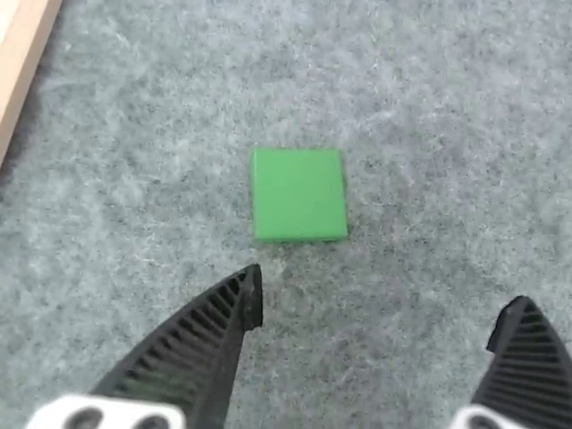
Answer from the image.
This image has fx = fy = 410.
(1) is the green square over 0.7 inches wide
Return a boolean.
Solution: True
